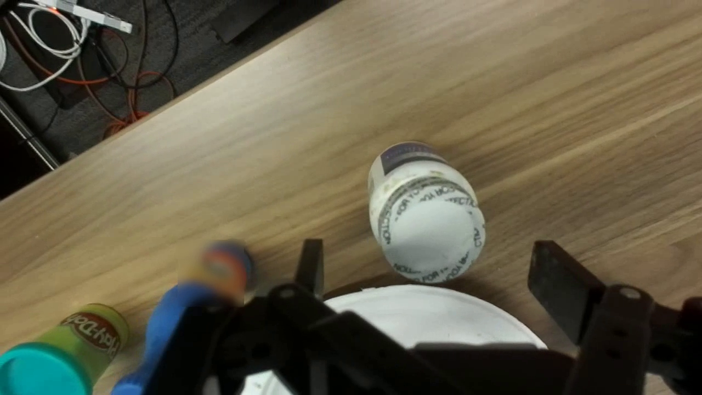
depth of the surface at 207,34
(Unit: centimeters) 120.7
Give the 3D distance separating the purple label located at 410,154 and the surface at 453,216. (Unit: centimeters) 4.8
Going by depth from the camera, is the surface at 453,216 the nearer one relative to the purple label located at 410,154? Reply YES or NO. YES
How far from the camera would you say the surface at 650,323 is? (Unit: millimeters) 101
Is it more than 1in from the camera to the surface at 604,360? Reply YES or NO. YES
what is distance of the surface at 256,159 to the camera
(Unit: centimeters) 22.9
